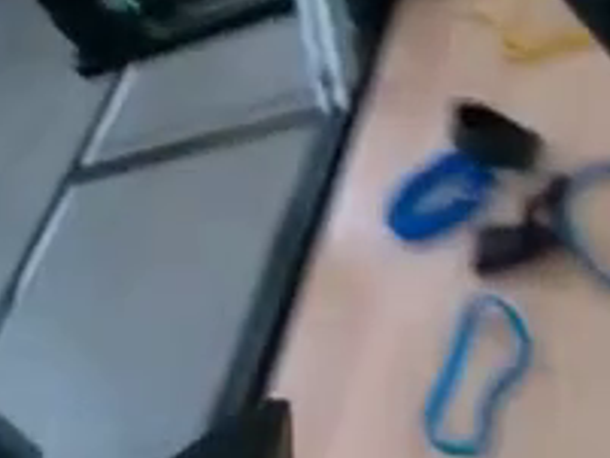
Prompt: How distant is the spot at (283, 319) from the spot at (544, 47)?
[A] 196 mm
[B] 97 mm
[C] 48 mm
Response: A

Prompt: Checking: how far is the spot at (22, 241) from the spot at (183, 95)?
[A] 382 mm
[B] 552 mm
Response: B

Prompt: Need depth of the spot at (341, 401) from the camera.
[A] 966 mm
[B] 435 mm
[C] 649 mm
[D] 292 mm
Response: B

Prompt: Assess if the spot at (283, 319) is at a larger distance from the camera than the spot at (189, 101).
[A] Yes
[B] No
Response: B

Prompt: Depth check: is the spot at (22, 241) in front of the spot at (544, 47) from the camera's point of view?
[A] Yes
[B] No
Response: B

Prompt: Estimate depth: the spot at (183, 95).
[A] 1226 mm
[B] 5508 mm
[C] 2599 mm
Response: C

Prompt: The spot at (411, 356) is how far from the camera?
[A] 217 mm
[B] 110 mm
[C] 430 mm
Response: C

